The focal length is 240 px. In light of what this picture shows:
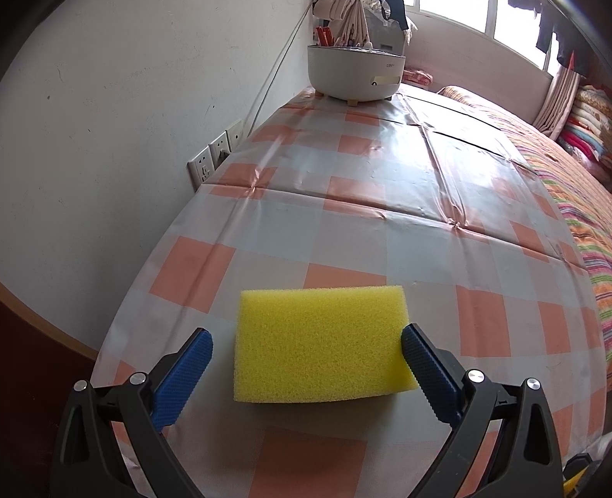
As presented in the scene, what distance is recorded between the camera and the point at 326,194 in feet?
0.710

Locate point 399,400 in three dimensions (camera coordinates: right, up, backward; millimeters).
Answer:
(55, -87, -109)

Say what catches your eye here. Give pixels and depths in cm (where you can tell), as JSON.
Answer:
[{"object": "yellow sponge", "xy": [320, 344], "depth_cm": 10.4}, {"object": "white round holder", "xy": [355, 74], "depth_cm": 33.7}, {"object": "checked tablecloth", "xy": [384, 215], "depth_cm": 20.1}, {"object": "striped cover", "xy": [577, 199]}]

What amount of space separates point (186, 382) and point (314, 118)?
1.231 feet

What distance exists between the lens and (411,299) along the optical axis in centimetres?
15.0

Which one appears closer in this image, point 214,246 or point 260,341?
point 260,341

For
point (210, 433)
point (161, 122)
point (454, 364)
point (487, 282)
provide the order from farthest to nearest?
point (161, 122) → point (487, 282) → point (210, 433) → point (454, 364)

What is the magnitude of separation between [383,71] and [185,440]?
0.558 meters

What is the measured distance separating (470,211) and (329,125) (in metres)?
0.233

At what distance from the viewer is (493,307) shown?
0.141 metres

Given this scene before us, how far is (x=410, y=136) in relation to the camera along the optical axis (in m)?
0.314

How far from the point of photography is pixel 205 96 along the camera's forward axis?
1.453 ft

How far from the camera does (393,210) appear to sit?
0.205m

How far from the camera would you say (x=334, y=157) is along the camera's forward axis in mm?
259

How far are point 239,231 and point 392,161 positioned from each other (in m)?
0.196

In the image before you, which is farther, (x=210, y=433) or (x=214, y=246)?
(x=214, y=246)

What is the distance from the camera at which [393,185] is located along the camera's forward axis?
229mm

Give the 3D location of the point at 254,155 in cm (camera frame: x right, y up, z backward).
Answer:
(-6.1, 11.2, -26.3)
